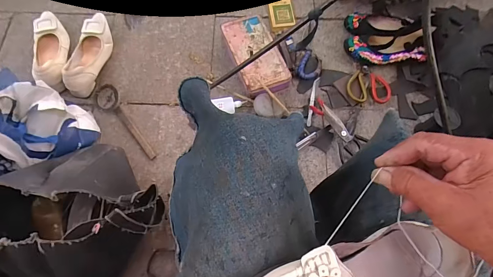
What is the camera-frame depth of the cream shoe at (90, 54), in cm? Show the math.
Edge pixels: (105, 16), (70, 93)
Physical size across the line of sight ≈ 22.2 cm
Apparent size = √((105 − 70)² + (93 − 16)²) = 85 px
Focal length ≈ 310 px
Distance = focal length × physical size ÷ apparent size = 310 × 22.2 ÷ 85 = 81.0 cm
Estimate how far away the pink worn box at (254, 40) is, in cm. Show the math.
Edge pixels: (240, 18), (274, 92)
Physical size across the line of sight ≈ 21.8 cm
Apparent size = √((274 − 240)² + (92 − 18)²) = 81 px
Distance = focal length × physical size ÷ apparent size = 310 × 21.8 ÷ 81 = 83.4 cm
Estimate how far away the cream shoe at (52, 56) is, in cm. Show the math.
Edge pixels: (52, 12), (50, 86)
Physical size across the line of sight ≈ 19.4 cm
Apparent size = √((52 − 50)² + (86 − 12)²) = 74 px
Distance = focal length × physical size ÷ apparent size = 310 × 19.4 ÷ 74 = 81.3 cm
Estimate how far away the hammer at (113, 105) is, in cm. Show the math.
Edge pixels: (104, 84), (150, 159)
Physical size across the line of sight ≈ 21.8 cm
Apparent size = √((150 − 104)² + (159 − 84)²) = 88 px
Distance = focal length × physical size ÷ apparent size = 310 × 21.8 ÷ 88 = 76.8 cm
